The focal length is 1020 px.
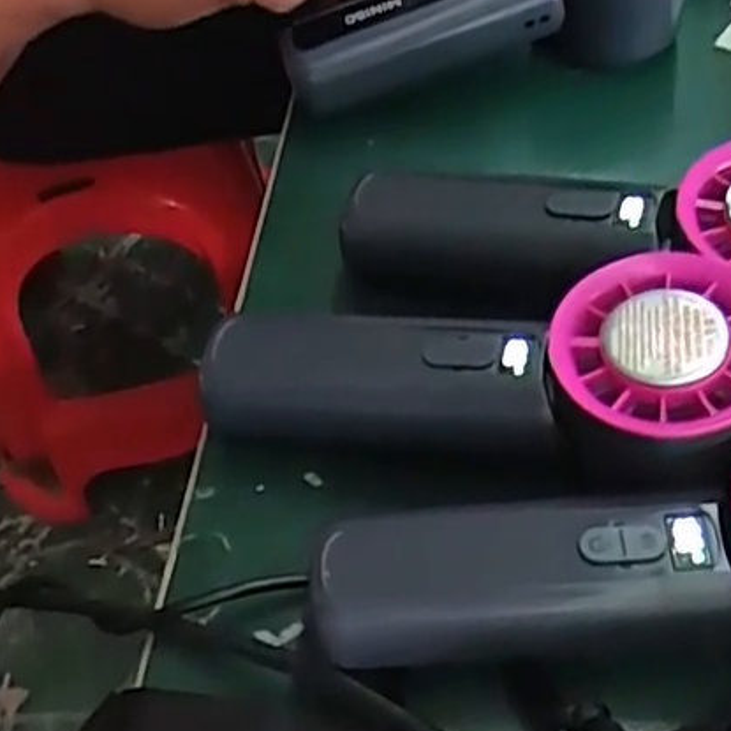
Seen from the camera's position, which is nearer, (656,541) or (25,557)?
(656,541)

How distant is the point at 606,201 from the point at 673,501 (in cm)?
9.9

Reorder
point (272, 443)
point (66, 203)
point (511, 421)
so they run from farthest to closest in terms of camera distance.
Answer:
point (66, 203) > point (272, 443) > point (511, 421)

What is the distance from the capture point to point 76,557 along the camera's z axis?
42.47 inches

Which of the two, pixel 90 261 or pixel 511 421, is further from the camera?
pixel 90 261

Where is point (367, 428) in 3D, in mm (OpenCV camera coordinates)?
(1, 18, 288)

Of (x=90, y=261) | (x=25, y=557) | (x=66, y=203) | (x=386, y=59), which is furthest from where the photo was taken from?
(x=90, y=261)

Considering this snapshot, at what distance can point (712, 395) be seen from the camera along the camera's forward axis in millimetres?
247

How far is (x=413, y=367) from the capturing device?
27.9cm

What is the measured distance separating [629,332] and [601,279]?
22 mm

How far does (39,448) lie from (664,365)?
89.1 centimetres

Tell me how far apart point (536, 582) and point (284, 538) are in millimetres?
81

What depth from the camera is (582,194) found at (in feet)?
0.998

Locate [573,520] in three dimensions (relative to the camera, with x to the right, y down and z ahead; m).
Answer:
(0.050, 0.037, 0.245)

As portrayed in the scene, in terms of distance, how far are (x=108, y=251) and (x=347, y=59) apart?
99.5 cm

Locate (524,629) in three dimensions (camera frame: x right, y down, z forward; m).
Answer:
(0.038, 0.063, 0.244)

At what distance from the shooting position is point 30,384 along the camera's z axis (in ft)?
3.067

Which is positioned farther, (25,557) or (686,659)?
(25,557)

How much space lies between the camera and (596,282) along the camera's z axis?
271mm

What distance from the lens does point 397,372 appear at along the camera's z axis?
0.915 feet

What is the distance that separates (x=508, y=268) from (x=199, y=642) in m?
0.142

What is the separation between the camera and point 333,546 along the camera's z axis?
0.822ft

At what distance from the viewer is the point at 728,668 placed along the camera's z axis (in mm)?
236
